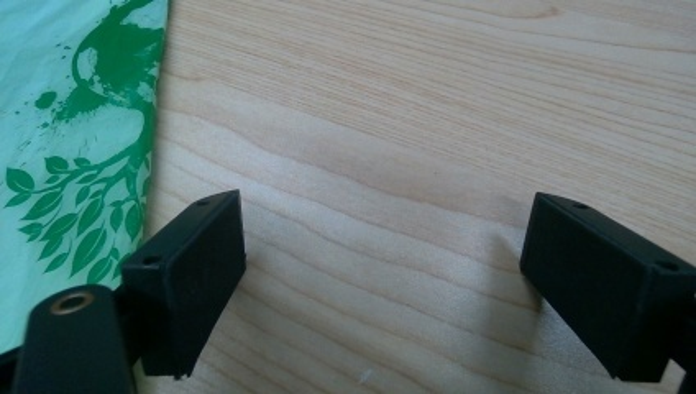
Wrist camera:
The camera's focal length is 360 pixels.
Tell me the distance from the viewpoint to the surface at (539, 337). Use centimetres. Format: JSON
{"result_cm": 9.1}
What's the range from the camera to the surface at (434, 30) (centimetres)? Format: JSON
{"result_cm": 14.8}
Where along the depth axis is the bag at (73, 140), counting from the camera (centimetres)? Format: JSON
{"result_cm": 11.9}
